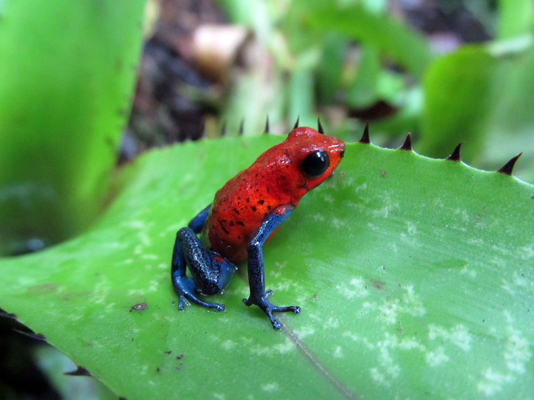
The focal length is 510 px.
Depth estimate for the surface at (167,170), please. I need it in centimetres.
6.9cm
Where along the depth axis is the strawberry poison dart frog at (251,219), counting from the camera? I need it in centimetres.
5.9cm
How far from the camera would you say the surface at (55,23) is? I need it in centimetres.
6.9cm
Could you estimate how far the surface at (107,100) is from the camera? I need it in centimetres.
7.5cm
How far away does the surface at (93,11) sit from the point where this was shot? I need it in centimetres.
7.1cm
